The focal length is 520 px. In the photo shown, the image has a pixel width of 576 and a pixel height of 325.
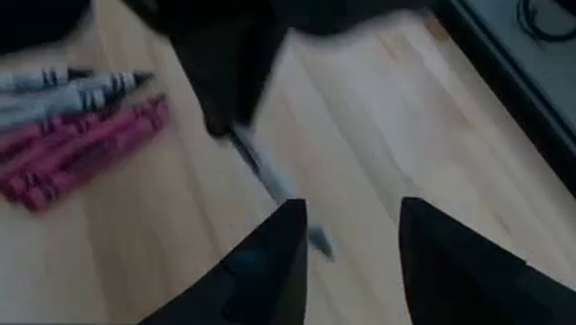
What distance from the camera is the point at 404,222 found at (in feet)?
0.327

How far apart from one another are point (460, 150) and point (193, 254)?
0.581 feet

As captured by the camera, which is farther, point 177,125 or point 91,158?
point 177,125

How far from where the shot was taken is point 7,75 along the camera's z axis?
0.259 meters

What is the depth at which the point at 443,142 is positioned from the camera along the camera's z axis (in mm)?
318

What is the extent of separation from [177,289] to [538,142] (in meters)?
0.248

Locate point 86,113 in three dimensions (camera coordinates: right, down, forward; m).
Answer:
(-0.100, -0.024, 0.259)

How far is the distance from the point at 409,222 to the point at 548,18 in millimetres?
2301

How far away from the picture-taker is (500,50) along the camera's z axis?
1.180 feet

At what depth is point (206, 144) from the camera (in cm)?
27.1

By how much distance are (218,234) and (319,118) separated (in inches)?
3.83

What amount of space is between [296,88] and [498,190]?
135 mm

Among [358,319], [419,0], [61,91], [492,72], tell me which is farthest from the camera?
[492,72]

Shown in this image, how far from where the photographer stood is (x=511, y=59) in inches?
14.03

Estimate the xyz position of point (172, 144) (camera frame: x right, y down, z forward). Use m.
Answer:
(-0.058, -0.010, 0.265)

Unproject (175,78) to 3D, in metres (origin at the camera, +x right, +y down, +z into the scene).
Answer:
(-0.063, -0.047, 0.292)

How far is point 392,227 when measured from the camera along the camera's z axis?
0.271 meters

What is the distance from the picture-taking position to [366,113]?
31.5cm

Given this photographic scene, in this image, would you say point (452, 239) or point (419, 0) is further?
point (419, 0)

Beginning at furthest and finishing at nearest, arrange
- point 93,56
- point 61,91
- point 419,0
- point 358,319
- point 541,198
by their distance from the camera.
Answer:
point 541,198 → point 93,56 → point 61,91 → point 358,319 → point 419,0

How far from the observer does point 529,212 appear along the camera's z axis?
30.3 cm

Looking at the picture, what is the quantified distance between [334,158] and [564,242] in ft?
0.465
